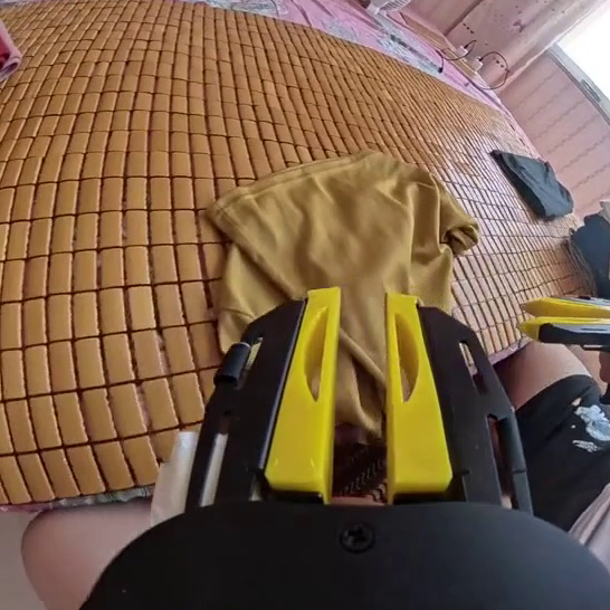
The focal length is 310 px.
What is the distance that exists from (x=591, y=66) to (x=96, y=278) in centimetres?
232.9

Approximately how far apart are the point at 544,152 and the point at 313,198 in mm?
1684

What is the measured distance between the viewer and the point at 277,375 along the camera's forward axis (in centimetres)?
8.6

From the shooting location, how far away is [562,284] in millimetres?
555

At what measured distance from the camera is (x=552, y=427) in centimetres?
30.6

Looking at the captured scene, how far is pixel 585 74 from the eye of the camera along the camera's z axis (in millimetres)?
978

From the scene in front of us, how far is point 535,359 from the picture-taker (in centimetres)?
42.3

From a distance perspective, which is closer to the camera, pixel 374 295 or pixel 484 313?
pixel 374 295

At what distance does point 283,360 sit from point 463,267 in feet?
1.35

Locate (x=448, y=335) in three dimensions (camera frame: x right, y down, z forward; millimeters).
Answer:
(45, 10, 92)

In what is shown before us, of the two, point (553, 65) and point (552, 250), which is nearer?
point (552, 250)

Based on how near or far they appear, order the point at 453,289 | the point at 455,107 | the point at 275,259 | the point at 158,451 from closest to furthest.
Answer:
the point at 158,451 < the point at 275,259 < the point at 453,289 < the point at 455,107

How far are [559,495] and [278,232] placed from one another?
420mm

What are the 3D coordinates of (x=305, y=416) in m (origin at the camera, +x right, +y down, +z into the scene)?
(0.000, 0.027, 0.076)

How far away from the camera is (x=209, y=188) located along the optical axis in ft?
1.01

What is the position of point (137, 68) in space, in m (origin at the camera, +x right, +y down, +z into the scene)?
(-0.246, -0.309, 0.330)

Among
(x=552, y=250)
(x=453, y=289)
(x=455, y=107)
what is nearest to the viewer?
(x=453, y=289)

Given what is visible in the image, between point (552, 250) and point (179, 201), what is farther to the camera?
point (552, 250)

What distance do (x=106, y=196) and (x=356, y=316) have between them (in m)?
0.27

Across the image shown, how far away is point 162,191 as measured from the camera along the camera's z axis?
0.934ft

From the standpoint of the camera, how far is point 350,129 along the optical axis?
0.45 meters

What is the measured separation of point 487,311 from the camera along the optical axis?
0.40 m

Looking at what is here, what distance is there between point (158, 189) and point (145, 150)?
5.8cm
